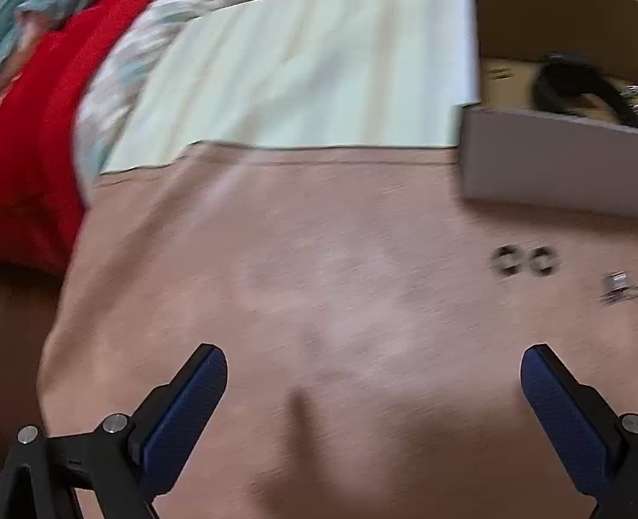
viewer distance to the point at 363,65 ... 22 centimeters.
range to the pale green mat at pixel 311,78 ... 22 centimeters.
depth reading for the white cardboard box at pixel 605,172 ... 11 centimeters.
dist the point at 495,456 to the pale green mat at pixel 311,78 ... 24 centimeters.
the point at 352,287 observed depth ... 17 centimeters.
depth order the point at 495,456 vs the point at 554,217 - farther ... The point at 554,217.
